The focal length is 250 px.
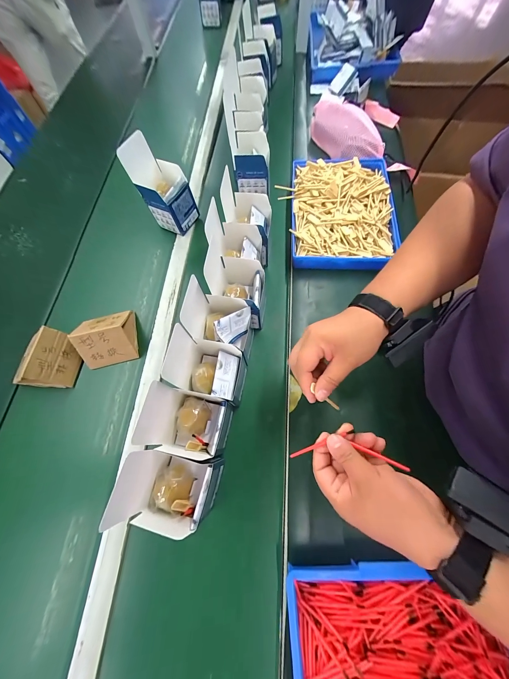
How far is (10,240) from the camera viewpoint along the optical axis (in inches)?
25.24

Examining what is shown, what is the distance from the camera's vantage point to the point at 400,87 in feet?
2.599

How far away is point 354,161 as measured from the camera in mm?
610

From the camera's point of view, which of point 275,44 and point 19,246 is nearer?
point 19,246

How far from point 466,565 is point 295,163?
786 mm

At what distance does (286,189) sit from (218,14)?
1.157 m

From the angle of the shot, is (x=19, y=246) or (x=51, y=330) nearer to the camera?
(x=51, y=330)

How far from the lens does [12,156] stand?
61.75 inches

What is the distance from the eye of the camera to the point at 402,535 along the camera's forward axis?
22.5 centimetres

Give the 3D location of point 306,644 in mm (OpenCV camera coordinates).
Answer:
(67, 392, 316)

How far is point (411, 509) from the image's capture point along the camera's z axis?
229 mm

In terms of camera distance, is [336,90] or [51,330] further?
[336,90]

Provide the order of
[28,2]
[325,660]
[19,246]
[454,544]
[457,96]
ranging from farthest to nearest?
[28,2] > [457,96] > [19,246] > [325,660] > [454,544]

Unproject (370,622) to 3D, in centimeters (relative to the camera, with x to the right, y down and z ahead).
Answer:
(15.0, 36.5, 31.7)

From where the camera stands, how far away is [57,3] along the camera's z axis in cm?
116.7

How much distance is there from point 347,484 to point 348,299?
37.7cm

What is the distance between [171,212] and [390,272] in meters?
0.486

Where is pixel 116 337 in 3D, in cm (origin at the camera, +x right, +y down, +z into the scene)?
(-27.2, -0.5, 48.2)

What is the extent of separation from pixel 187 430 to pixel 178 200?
19.63 inches

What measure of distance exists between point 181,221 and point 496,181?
1.850 ft

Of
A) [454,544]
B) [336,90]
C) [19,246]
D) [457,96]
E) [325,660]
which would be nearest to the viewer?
[454,544]

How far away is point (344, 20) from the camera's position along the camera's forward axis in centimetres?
80.1

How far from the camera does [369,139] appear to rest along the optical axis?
633mm
